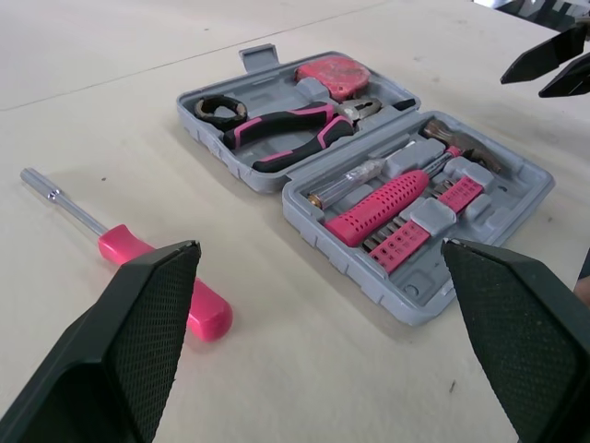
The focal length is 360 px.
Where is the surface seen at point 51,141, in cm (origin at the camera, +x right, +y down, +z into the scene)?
(-18.3, -6.1, 26.9)

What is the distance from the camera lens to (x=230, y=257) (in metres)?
0.218

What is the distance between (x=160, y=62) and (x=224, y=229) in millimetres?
238

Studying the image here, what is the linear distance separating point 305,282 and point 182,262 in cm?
13.2

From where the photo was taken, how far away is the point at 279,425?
16.1 centimetres

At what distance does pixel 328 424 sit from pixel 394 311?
2.58 inches

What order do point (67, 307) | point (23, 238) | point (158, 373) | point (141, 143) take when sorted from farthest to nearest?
1. point (141, 143)
2. point (23, 238)
3. point (67, 307)
4. point (158, 373)

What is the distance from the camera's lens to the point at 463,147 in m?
0.299

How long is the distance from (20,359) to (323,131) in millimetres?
234

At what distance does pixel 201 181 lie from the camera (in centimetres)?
25.9

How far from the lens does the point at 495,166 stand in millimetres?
289

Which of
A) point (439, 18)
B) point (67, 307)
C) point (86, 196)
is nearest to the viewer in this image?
point (67, 307)

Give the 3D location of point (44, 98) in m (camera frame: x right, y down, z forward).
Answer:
(-0.213, -0.107, 0.305)

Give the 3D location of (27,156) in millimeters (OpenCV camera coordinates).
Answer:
(-191, -48, 255)

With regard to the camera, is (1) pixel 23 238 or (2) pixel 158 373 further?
(1) pixel 23 238

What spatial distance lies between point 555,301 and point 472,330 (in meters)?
0.029

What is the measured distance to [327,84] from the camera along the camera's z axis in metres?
0.338

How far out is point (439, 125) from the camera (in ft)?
1.040

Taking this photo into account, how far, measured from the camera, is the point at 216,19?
1.525ft

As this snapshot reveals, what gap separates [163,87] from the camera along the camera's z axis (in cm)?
33.8

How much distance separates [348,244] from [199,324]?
94 millimetres

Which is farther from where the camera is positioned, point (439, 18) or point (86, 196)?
point (439, 18)
